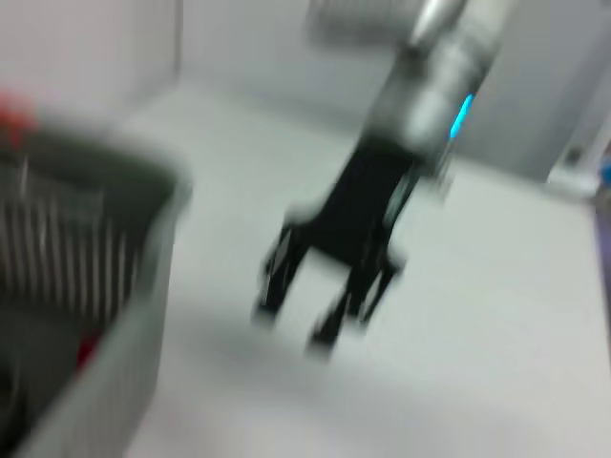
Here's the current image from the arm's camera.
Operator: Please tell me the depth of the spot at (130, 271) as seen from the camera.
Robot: Approximately 39.7cm
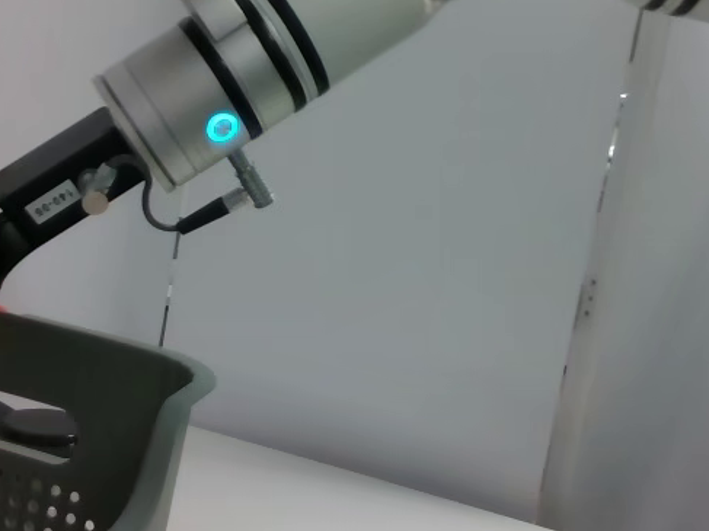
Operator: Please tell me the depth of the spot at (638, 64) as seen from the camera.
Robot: Approximately 80.2cm
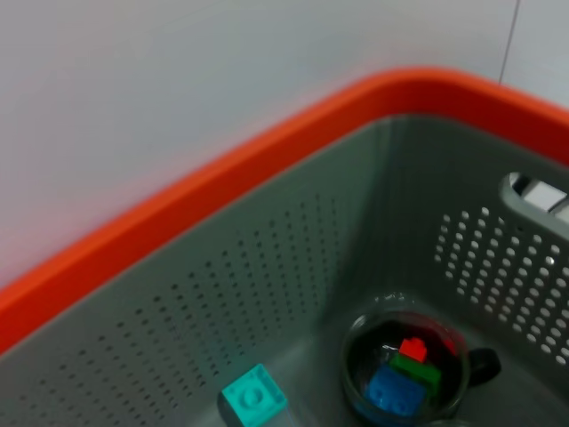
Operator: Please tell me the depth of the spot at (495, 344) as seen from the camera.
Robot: Approximately 36.8cm
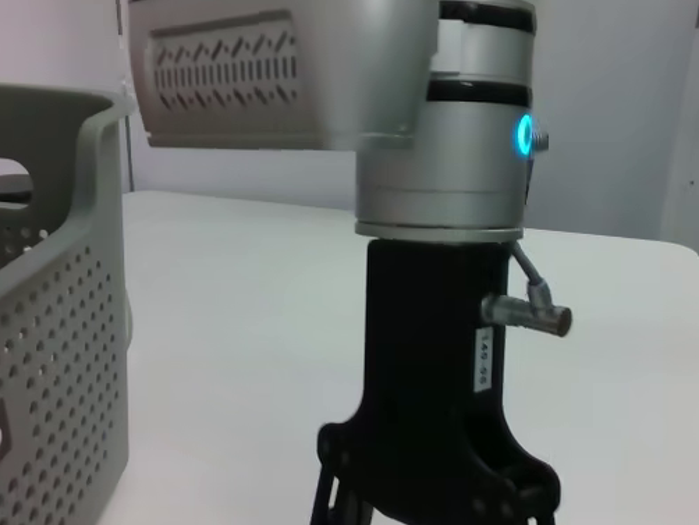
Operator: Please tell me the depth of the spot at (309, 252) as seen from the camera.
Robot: Approximately 76.5cm
